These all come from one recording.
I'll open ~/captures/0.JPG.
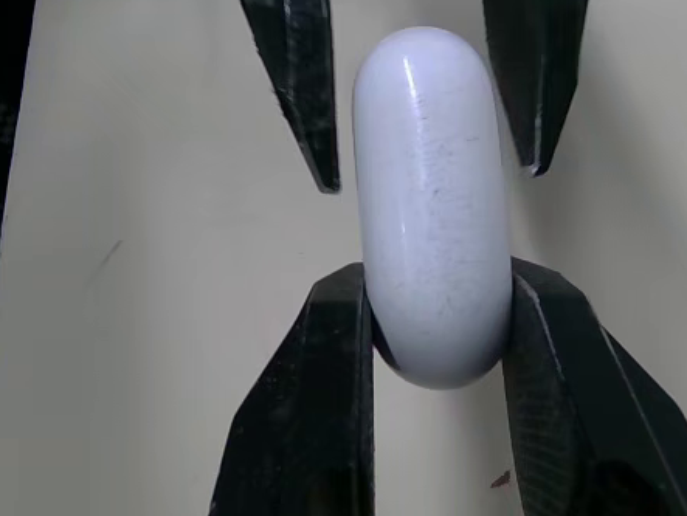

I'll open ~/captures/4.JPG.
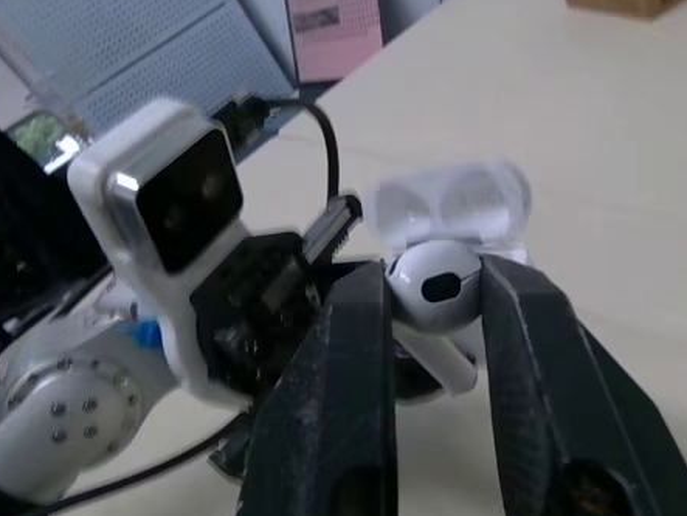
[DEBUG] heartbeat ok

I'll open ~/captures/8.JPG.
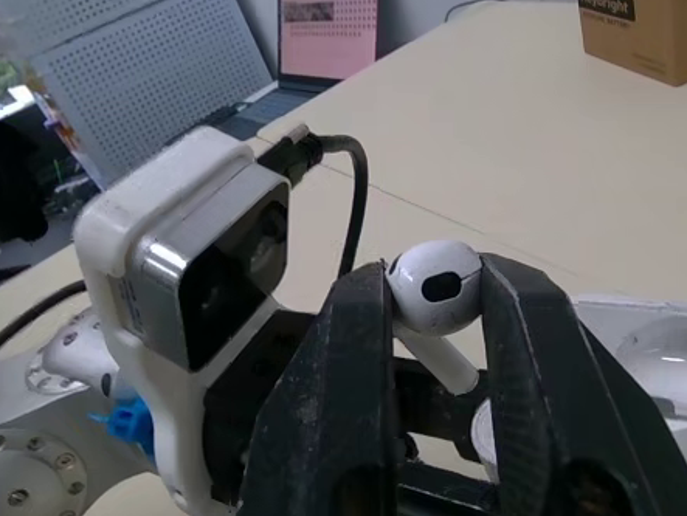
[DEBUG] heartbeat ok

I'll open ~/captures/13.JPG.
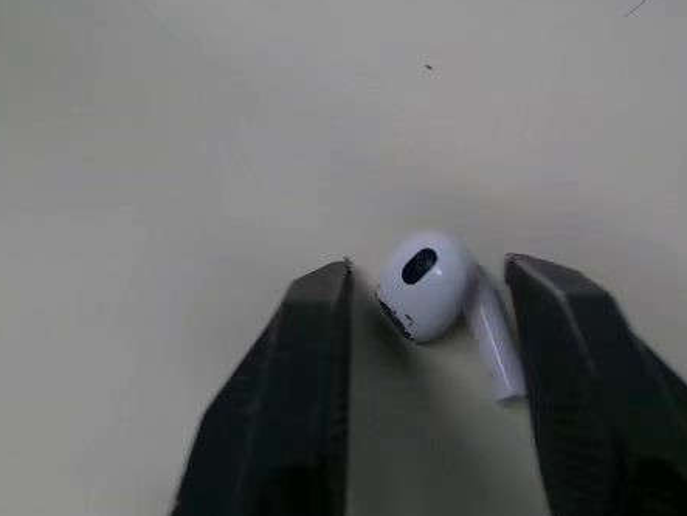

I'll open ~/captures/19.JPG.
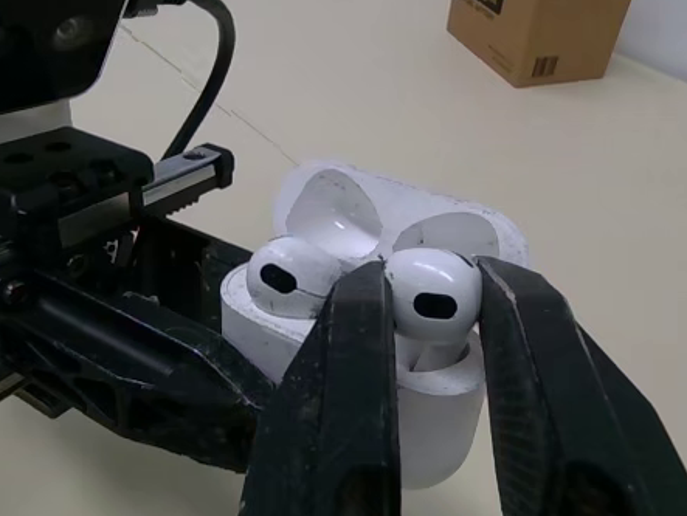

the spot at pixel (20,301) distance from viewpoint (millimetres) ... 125
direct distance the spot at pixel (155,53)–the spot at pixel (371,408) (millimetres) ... 538
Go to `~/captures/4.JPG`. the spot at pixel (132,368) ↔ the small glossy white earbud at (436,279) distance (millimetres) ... 205
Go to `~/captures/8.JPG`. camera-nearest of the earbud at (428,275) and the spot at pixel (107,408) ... earbud at (428,275)
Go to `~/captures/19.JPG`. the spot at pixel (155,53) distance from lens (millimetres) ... 536
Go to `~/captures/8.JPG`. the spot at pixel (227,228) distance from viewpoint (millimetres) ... 136
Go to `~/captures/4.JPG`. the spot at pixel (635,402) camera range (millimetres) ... 66
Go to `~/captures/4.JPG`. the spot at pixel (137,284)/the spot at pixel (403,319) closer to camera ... spot at pixel (403,319)
